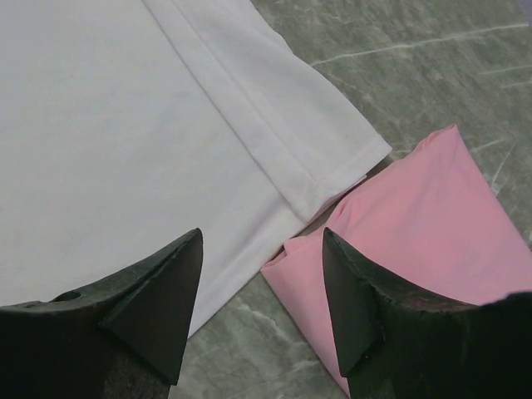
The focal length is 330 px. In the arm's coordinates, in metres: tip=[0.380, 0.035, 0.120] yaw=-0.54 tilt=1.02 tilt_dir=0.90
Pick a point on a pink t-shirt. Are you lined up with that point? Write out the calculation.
Pink t-shirt: at (416, 224)
Spot straight below the gripper: (239, 239)
Error right in the picture ≈ 0.140 m
Error up in the picture ≈ 0.012 m
Picture right, in the arm's axes = (cos(yaw), sin(yaw)) = (cos(-0.54), sin(-0.54)) = (0.858, -0.514)
Picture up, in the arm's axes = (-sin(yaw), cos(yaw)) = (0.514, 0.858)
Move = error right × picture right + error up × picture up = 0.140 × (0.858, -0.514) + 0.012 × (0.514, 0.858) = (0.126, -0.062) m
Target = tip + move = (0.380, 0.035) + (0.126, -0.062) = (0.506, -0.027) m
Distance to move = √(0.126² + (-0.062)²) = 0.140 m
Lined up (within 0.02 m)? 0.140 ≥ 0.02, so no
